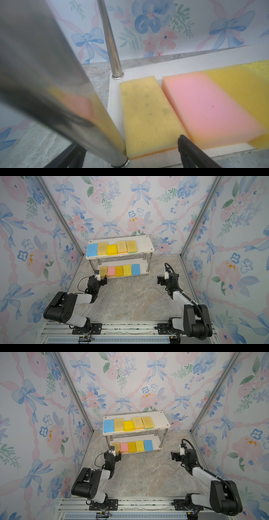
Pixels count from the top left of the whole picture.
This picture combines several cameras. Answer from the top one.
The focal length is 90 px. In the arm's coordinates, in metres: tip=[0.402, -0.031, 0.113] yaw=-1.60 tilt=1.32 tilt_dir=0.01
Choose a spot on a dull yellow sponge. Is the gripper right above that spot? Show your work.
Dull yellow sponge: pixel (146, 115)
Where the gripper would land: (133, 145)
Offset right in the image ≈ 0.019 m
Offset up in the image ≈ 0.033 m
Image right, in the arm's axes = (cos(yaw), sin(yaw)) = (cos(-1.60), sin(-1.60)) = (-0.029, -1.000)
Image up, in the arm's axes = (-sin(yaw), cos(yaw)) = (1.000, -0.029)
Move = offset right · image right + offset up · image up = 0.019 · (-0.029, -1.000) + 0.033 · (1.000, -0.029) = (0.032, -0.020) m
New position = tip + move = (0.402, -0.031) + (0.032, -0.020) = (0.434, -0.051) m
Length of the move = √(0.032² + (-0.020)²) = 0.038 m
Lined up (within 0.02 m)? 0.038 ≥ 0.02, so no
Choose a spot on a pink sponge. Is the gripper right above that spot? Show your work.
Pink sponge: pixel (210, 107)
Where the gripper would land: (133, 145)
Offset right in the image ≈ 0.096 m
Offset up in the image ≈ 0.032 m
Image right, in the arm's axes = (cos(yaw), sin(yaw)) = (cos(-1.60), sin(-1.60)) = (-0.029, -1.000)
Image up, in the arm's axes = (-sin(yaw), cos(yaw)) = (1.000, -0.029)
Move = offset right · image right + offset up · image up = 0.096 · (-0.029, -1.000) + 0.032 · (1.000, -0.029) = (0.029, -0.097) m
New position = tip + move = (0.402, -0.031) + (0.029, -0.097) = (0.431, -0.128) m
Length of the move = √(0.029² + (-0.097)²) = 0.101 m
Lined up (within 0.02 m)? 0.101 ≥ 0.02, so no
